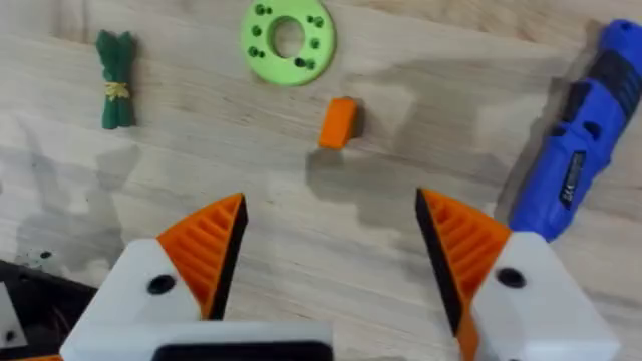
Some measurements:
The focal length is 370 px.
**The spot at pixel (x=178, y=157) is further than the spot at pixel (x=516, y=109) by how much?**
Relative to the camera, the spot at pixel (x=178, y=157) is deeper than the spot at pixel (x=516, y=109) by 58 millimeters.

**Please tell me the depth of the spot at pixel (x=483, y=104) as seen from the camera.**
Seen from the camera, the spot at pixel (x=483, y=104) lies at a depth of 351 millimeters.

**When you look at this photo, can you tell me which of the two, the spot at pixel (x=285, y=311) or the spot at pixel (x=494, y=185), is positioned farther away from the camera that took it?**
Of the spot at pixel (x=285, y=311) and the spot at pixel (x=494, y=185), the camera is farther from the spot at pixel (x=285, y=311).

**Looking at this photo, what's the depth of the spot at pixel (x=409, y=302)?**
In this image, the depth of the spot at pixel (x=409, y=302) is roughly 405 millimeters.

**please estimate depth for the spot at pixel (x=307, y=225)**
The spot at pixel (x=307, y=225) appears at a camera distance of 402 millimeters.

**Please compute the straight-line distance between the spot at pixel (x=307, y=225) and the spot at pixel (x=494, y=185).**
The distance separating the spot at pixel (x=307, y=225) and the spot at pixel (x=494, y=185) is roughly 197 millimeters.

